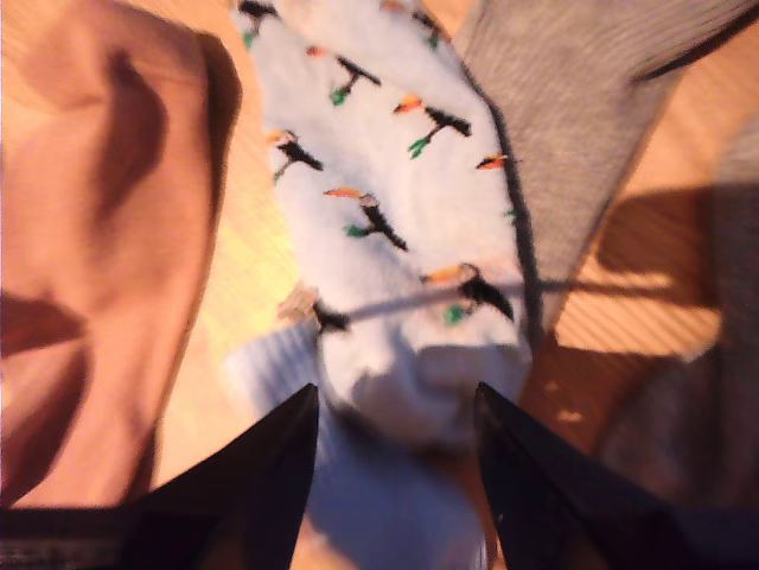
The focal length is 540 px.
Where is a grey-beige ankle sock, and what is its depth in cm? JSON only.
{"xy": [578, 89], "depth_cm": 16.3}
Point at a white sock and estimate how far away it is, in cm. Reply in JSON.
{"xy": [412, 356], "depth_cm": 15.4}
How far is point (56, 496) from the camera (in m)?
0.228
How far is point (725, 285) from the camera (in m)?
0.161
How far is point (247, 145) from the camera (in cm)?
20.5
